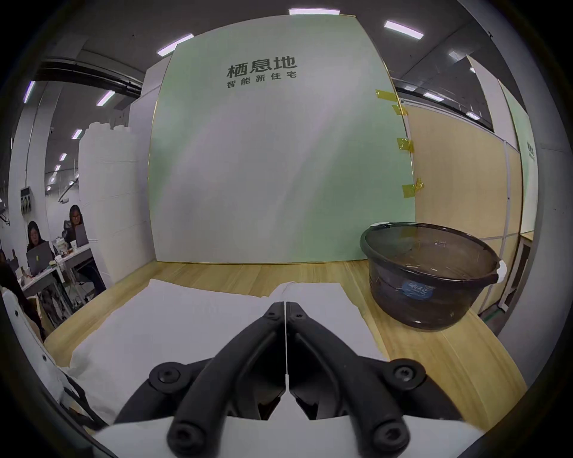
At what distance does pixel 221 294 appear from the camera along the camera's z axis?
442 millimetres

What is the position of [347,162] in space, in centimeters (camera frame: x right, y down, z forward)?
(21.6, -23.7, 54.5)

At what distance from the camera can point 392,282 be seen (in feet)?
0.890

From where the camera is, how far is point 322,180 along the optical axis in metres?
0.562

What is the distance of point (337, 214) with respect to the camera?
57.4cm

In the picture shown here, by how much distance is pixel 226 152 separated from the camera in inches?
22.49

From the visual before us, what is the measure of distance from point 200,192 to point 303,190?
0.396m

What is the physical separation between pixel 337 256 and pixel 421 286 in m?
0.383

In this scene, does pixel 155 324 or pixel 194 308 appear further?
pixel 194 308

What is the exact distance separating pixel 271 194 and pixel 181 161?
420 mm

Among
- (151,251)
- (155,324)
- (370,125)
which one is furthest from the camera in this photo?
(151,251)

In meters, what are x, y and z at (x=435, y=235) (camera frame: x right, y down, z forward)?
(0.481, 0.018, 0.410)

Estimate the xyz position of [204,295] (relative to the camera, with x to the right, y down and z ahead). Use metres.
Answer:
(-0.238, 0.190, 0.433)

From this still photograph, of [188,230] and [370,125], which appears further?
[188,230]

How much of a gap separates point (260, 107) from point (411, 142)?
24.09 inches

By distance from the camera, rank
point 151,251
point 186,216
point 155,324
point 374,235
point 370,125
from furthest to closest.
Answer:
point 151,251
point 186,216
point 370,125
point 374,235
point 155,324

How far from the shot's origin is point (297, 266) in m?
0.592

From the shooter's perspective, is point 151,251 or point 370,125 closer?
point 370,125

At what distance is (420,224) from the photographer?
0.451m

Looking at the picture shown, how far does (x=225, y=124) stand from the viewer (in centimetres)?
55.6

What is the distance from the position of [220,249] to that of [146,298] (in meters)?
0.336

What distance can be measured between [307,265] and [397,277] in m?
0.365

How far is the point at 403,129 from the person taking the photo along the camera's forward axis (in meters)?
0.501
